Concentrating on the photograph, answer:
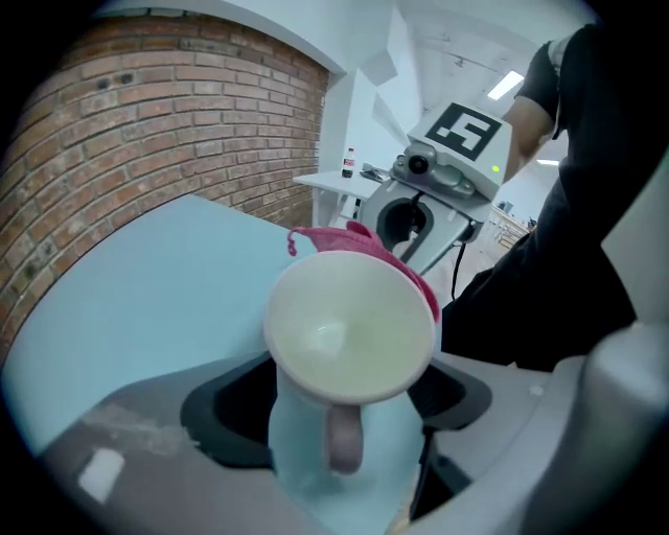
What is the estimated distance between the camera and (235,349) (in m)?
0.123

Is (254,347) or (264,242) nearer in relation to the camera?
(254,347)

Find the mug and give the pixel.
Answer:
(350,328)

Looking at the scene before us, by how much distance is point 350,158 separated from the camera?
70.3 centimetres

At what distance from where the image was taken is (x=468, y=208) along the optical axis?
0.105 metres

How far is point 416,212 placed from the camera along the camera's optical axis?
133 mm

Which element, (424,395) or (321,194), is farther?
(321,194)

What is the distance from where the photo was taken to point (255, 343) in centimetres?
13.1

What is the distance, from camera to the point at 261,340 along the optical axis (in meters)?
0.134

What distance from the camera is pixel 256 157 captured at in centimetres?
58.6

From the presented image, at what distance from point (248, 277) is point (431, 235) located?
0.208 metres

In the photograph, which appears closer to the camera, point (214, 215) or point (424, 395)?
point (424, 395)

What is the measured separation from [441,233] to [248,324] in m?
0.197

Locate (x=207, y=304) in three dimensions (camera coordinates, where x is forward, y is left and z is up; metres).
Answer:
(0.150, 0.150, -0.037)

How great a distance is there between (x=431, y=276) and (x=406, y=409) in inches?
58.86

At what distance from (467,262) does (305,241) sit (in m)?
2.210

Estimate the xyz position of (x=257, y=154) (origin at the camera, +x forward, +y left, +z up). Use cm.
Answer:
(58.2, 36.8, 54.7)

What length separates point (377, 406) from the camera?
10.5cm
